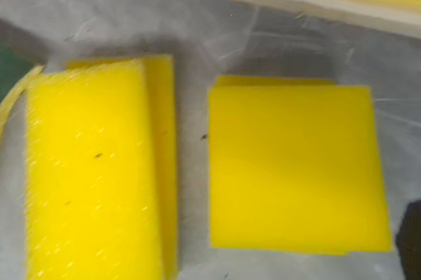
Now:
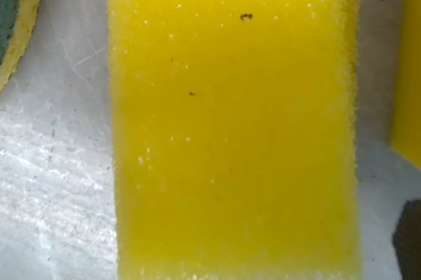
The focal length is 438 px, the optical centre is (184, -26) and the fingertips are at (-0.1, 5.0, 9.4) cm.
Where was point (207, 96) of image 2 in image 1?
[76, 204]
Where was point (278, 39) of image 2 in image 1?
[115, 167]
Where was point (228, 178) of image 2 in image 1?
[87, 254]
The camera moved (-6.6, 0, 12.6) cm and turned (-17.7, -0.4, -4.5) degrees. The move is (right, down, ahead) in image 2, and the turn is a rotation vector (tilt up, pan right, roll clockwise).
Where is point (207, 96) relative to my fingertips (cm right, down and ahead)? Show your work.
Match in image 1: (76, 204)
Lens distortion: small
Corrected for the turn = (76, 204) rotated by (17.7, 0.4, 4.5) degrees = (79, 43)
Parallax in x = 79 - 207 = -128 px
Pixels from centre = 79 - 184 = -105 px
Depth = (focal length * move right - pixels from centre * move ahead) / parallax = (438 * (-6.6) - (-105) * 12.6) / (-128) = (-2890.8 - (-1323)) / (-128) = -1567.8 / (-128) = 12.2 cm
Right of the camera ≈ 0.6 cm
Down from the camera ≈ 3.2 cm
Offset = (right, down, depth) - fingertips = (0.6, 3.2, 12.2) - (-0.1, 5.0, 9.4) = (0.7, -1.8, 2.8) cm
Would the fingertips close on that exact spot? no
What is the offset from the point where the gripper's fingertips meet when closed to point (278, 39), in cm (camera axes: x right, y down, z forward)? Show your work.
Match in image 1: (115, 167)
Lens distortion: small
Corrected for the turn = (115, 167) rotated by (17.7, 0.4, 4.5) degrees = (115, 15)
Parallax in x = 115 - 278 = -163 px
Pixels from centre = 115 - 184 = -69 px
Depth = (focal length * move right - pixels from centre * move ahead) / parallax = (438 * (-6.6) - (-69) * 12.6) / (-163) = (-2890.8 - (-869.4)) / (-163) = -2021.4 / (-163) = 12.4 cm
Right of the camera = (x - centre x) * depth / focal length = (278 - 184) * 12.4 / 438 = 2.7 cm
Down from the camera = (y - centre y) * depth / focal length = (39 - (-26)) * 12.4 / 438 = 1.8 cm
Offset = (right, down, depth) - fingertips = (2.7, 1.8, 12.4) - (-0.1, 5.0, 9.4) = (2.8, -3.2, 3.0) cm
Would the fingertips close on that exact spot? no
